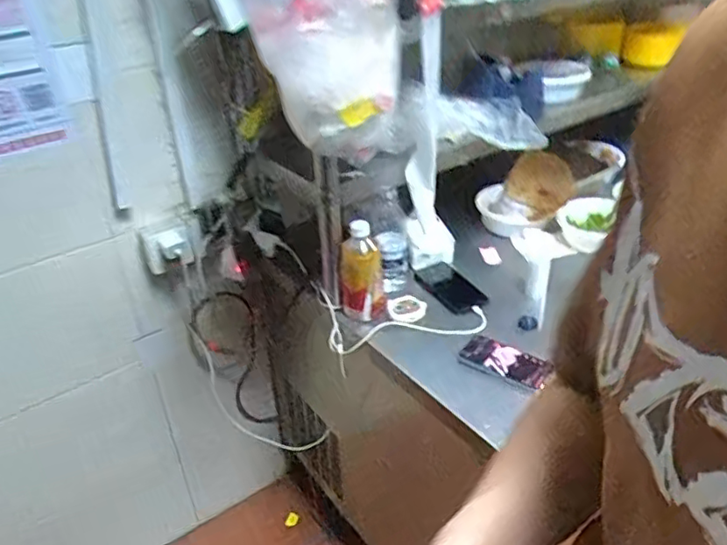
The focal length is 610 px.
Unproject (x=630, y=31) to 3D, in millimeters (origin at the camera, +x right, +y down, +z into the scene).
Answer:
(680, -613, 1557)

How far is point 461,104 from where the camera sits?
1173 millimetres

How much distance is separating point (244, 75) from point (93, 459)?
92.1cm

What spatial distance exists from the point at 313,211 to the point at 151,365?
0.517 metres

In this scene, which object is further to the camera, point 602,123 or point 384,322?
point 602,123

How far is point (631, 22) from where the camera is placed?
5.095 ft

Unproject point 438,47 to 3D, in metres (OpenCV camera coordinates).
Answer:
(0.126, -0.378, 1.028)

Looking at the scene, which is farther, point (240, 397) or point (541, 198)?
point (240, 397)

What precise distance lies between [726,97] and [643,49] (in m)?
1.519

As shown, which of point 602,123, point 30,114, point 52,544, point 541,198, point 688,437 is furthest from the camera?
point 602,123

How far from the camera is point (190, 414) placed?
1.496m

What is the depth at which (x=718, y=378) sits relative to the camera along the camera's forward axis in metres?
0.227

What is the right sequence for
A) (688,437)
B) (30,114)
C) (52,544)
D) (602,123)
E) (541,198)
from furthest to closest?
(602,123)
(52,544)
(541,198)
(30,114)
(688,437)

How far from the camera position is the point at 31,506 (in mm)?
1352

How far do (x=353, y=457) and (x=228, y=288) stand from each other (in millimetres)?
520

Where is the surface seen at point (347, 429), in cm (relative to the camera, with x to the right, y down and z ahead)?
(-3.9, 37.5, 145.5)

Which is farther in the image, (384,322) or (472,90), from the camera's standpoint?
(472,90)

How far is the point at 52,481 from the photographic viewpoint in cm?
135.8

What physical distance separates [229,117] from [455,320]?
635 millimetres

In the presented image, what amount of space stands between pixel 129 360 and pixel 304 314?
15.56 inches

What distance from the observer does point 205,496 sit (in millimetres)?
1595

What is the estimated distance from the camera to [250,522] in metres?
1.574

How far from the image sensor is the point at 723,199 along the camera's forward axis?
0.250 metres
